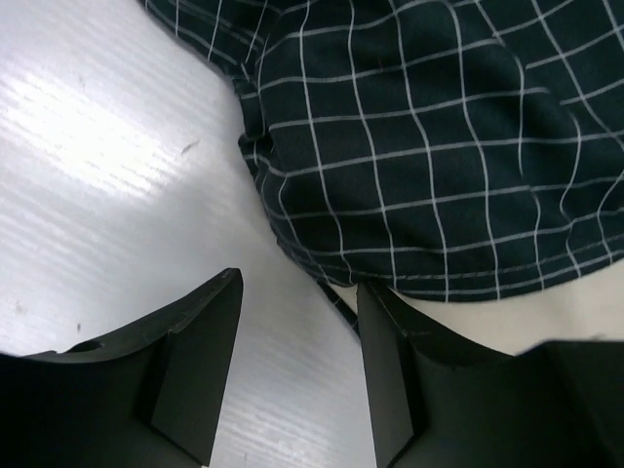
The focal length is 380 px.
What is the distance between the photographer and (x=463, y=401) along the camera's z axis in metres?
0.05

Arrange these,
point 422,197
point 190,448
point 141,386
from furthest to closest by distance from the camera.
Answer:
point 422,197
point 190,448
point 141,386

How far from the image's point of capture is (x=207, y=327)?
0.10 m

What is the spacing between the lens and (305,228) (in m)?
0.15

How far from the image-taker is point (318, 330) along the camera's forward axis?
0.20m

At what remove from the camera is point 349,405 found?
0.695 ft

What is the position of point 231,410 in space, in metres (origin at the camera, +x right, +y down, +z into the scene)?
(-0.039, 0.086, 0.189)

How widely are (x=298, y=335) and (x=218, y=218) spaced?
2.87 inches

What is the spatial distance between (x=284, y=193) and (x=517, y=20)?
112mm

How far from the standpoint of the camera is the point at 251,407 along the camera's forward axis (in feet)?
0.63

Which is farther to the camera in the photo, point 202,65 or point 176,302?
point 202,65

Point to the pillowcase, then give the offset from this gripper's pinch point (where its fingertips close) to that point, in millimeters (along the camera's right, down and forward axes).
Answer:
(429,146), offset (48, -49, -15)

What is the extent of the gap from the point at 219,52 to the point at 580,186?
6.36 inches

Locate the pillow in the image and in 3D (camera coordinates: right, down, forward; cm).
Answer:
(419, 175), at (3.9, -2.2, 13.4)

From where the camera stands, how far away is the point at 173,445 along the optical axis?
8.0 cm

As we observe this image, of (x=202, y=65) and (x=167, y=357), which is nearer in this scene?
(x=167, y=357)

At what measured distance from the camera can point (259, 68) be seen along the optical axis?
0.15m

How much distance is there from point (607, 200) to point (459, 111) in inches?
3.21

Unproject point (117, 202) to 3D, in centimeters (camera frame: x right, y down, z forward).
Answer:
(-8.3, -1.6, 16.4)
